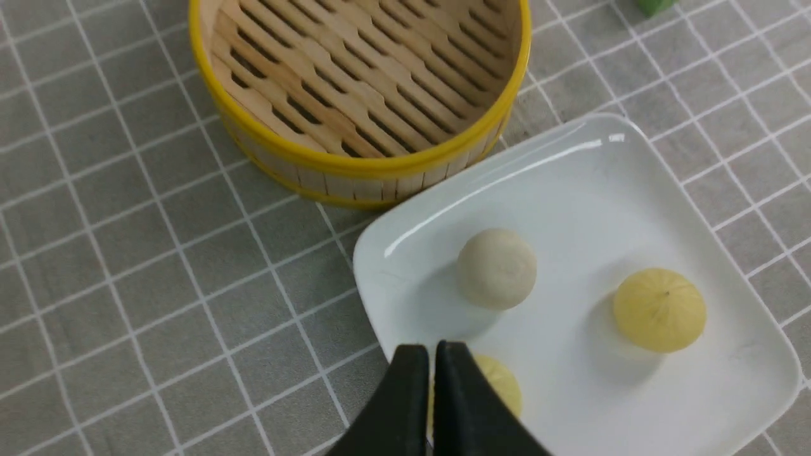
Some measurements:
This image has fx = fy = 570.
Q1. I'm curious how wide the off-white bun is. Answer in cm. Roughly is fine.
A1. Roughly 5 cm

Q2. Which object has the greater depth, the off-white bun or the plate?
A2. The plate

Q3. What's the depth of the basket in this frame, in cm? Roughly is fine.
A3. Roughly 40 cm

